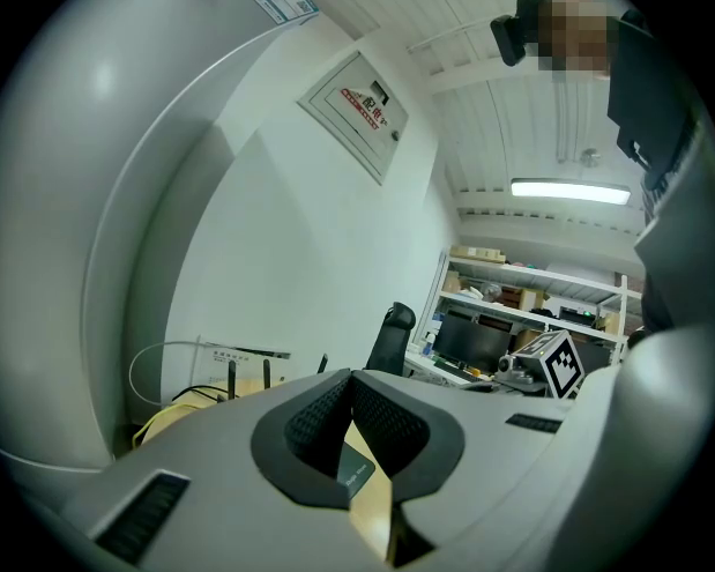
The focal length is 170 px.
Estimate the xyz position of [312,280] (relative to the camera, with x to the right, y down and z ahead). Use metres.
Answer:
(-0.160, -0.020, 0.608)

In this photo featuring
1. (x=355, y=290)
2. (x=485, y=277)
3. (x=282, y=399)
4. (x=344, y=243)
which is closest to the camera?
(x=282, y=399)

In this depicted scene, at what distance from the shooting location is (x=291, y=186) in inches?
18.86

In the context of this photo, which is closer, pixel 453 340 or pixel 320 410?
pixel 320 410

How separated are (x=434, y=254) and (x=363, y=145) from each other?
1.589m

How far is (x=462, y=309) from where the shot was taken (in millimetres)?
2254

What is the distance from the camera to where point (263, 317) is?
509 millimetres

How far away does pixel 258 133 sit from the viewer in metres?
0.361

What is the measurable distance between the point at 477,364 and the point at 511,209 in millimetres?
2339

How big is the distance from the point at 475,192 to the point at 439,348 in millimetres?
2238

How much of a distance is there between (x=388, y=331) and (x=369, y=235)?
0.681 meters

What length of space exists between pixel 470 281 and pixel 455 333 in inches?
44.99

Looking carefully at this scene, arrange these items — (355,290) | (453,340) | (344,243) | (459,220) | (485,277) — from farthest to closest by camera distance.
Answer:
(459,220), (485,277), (453,340), (355,290), (344,243)

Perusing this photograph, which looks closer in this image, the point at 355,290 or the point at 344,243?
the point at 344,243

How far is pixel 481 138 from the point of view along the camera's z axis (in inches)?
50.40

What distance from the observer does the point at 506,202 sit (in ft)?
5.964

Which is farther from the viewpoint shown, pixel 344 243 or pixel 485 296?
pixel 485 296

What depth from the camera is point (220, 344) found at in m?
0.420

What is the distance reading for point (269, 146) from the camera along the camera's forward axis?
1.303 feet

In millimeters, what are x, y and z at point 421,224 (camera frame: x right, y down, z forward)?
(607, -582, 1556)

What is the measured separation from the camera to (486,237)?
226.6cm

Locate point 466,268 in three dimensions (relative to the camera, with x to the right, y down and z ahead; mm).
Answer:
(1365, -213, 1988)

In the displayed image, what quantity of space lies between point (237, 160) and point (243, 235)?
21.3 centimetres
